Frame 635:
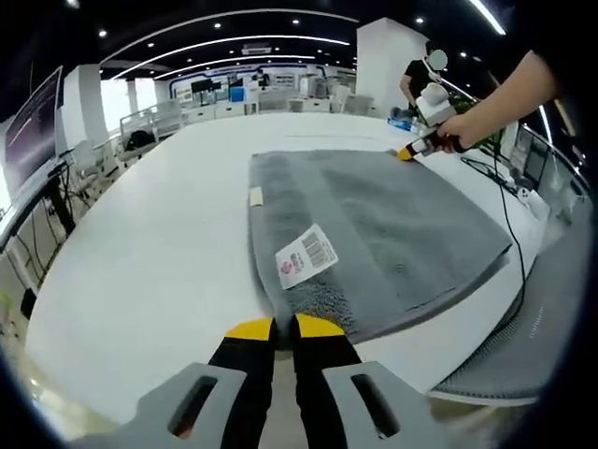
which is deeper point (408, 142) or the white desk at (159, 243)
point (408, 142)
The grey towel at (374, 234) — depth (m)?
0.184
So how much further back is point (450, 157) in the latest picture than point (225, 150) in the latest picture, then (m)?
0.096
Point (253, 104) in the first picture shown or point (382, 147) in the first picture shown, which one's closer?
point (382, 147) in the first picture shown
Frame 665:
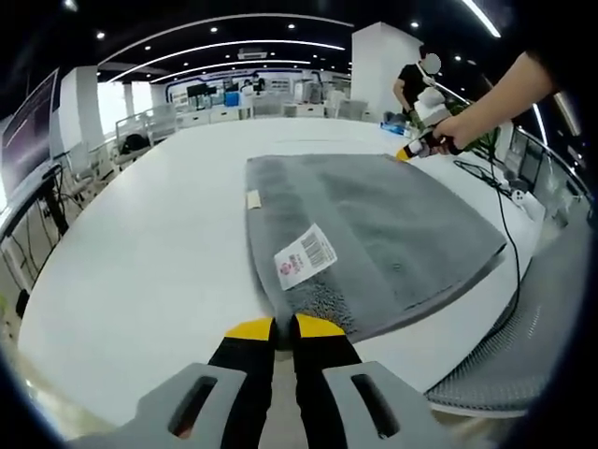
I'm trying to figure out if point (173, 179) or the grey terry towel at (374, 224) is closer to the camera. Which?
grey terry towel at (374, 224)
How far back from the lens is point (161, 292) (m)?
0.133
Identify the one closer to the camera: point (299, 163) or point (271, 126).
point (299, 163)
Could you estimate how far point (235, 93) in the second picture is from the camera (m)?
2.774
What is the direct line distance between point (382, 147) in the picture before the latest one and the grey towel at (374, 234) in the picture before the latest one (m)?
0.402
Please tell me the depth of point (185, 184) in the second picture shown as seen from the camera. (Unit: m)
0.292
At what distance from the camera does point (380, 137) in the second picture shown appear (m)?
0.695
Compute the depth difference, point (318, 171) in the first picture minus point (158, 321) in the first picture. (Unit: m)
0.180
